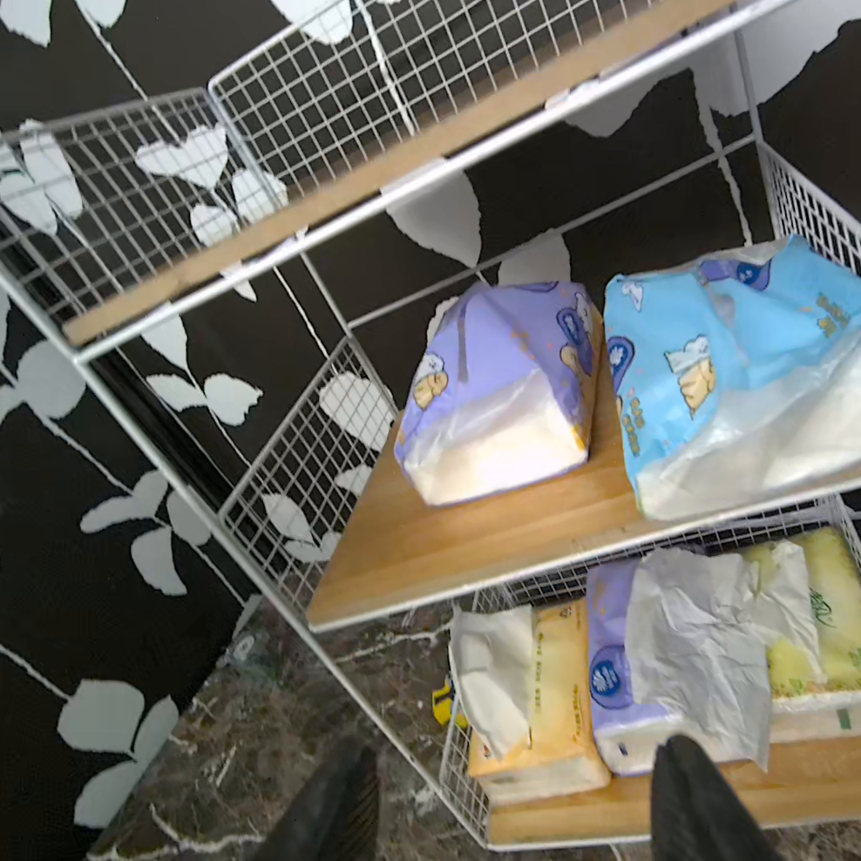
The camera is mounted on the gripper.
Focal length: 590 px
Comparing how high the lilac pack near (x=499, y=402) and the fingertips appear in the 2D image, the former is higher.
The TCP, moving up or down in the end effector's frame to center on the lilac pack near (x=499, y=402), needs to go 3 centimeters down.
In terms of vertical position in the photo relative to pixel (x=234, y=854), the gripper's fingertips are further up.
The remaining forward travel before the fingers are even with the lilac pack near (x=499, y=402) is 19 centimeters.
